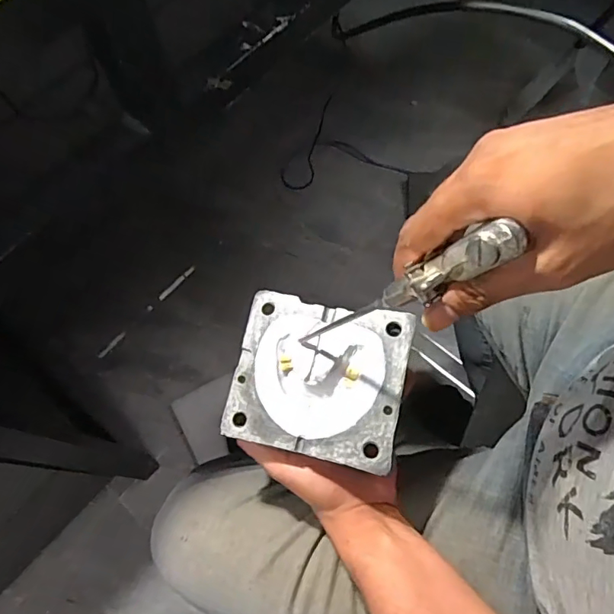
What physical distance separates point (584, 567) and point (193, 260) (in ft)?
2.91

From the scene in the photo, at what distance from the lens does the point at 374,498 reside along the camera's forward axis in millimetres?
377

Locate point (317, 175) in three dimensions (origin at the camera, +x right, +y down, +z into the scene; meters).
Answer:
(0.023, -0.292, 1.112)

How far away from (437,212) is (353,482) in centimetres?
22.7

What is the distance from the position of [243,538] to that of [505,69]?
1.29 m

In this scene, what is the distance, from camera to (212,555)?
1.317 feet

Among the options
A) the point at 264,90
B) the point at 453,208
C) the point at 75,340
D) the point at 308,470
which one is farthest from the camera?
the point at 264,90

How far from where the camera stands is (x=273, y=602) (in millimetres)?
381

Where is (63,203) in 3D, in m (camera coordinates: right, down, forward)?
(-0.459, -0.196, 0.944)

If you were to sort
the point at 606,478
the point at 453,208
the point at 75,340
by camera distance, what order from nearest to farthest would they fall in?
1. the point at 453,208
2. the point at 606,478
3. the point at 75,340

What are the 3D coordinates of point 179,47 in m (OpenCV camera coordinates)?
(-0.249, -0.506, 0.975)

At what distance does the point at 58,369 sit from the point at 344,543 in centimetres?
71.2

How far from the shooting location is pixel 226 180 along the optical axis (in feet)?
3.50

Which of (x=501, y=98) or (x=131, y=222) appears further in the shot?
(x=501, y=98)

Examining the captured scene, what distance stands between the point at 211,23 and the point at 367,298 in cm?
61.8

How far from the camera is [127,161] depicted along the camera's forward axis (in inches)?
39.05

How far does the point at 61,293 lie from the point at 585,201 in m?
0.92

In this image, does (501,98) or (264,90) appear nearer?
(264,90)

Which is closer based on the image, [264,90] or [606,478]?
[606,478]

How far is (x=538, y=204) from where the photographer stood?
0.21m

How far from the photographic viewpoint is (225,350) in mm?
1007

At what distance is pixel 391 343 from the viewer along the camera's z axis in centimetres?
36.6

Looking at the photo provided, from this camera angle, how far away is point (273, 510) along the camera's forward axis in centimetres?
41.5
